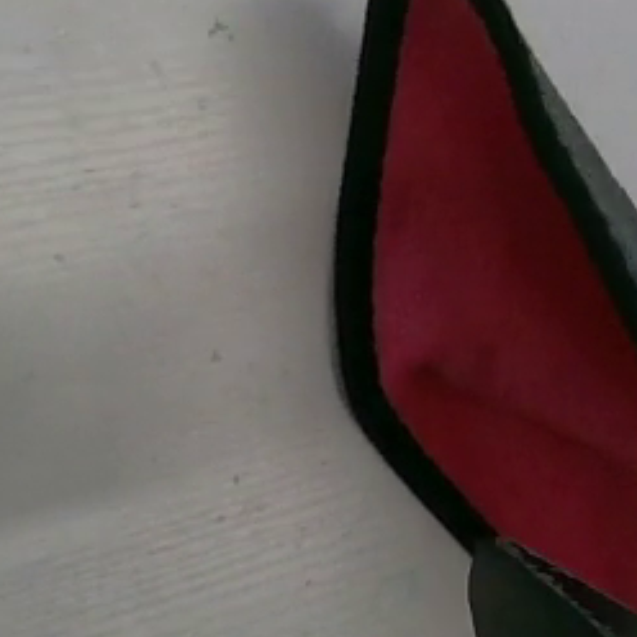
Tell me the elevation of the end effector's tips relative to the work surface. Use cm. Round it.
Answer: 9 centimeters
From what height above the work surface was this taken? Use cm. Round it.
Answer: 23 centimeters
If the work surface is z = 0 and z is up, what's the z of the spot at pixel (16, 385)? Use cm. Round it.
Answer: 0 centimeters
